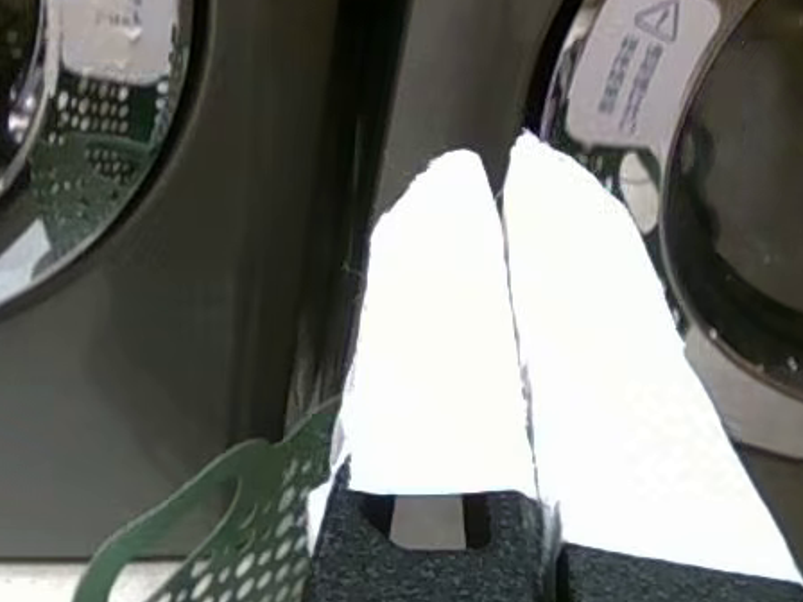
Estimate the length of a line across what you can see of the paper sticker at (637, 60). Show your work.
Actual span ≈ 5.2 cm
Edge pixels: (586, 39), (689, 82)
Span in the image = √((689 − 586)² + (82 − 39)²) = 112 px
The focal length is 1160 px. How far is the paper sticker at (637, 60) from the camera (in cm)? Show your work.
Distance from the camera = focal length × actual span ÷ span in the image = 1160 × 5.2 ÷ 112 = 53.9 cm
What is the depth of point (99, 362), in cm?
74.6
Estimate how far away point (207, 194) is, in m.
0.64
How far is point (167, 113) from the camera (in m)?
0.59
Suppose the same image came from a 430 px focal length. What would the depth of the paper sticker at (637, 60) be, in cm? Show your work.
Distance from the camera = focal length × actual span ÷ span in the image = 430 × 5.2 ÷ 112 = 20.0 cm
